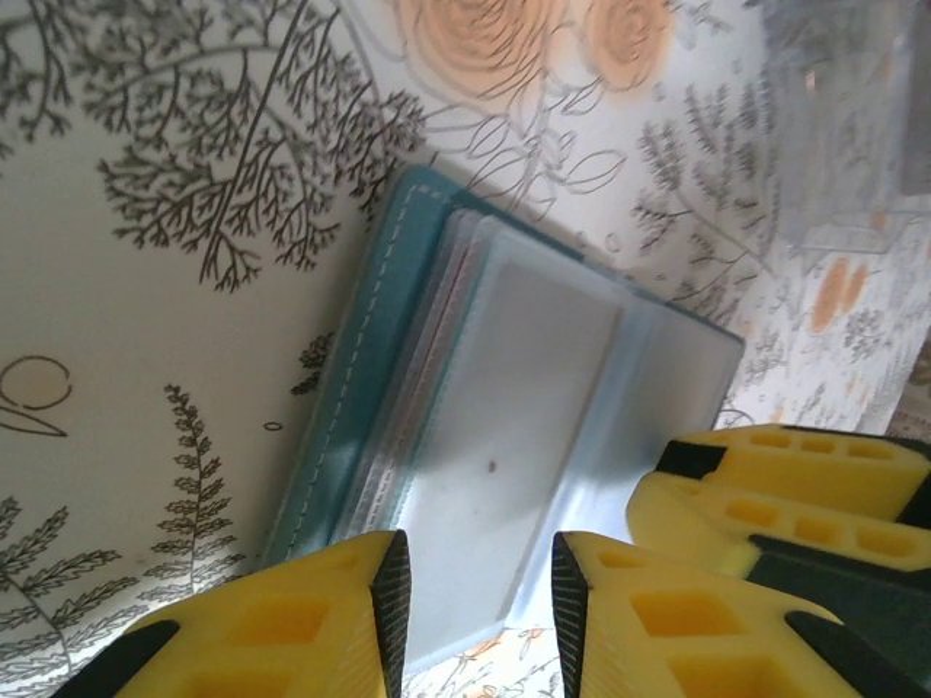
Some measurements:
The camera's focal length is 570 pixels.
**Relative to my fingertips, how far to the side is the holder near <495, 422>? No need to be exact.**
3 mm to the right

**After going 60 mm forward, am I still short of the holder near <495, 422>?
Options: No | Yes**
No

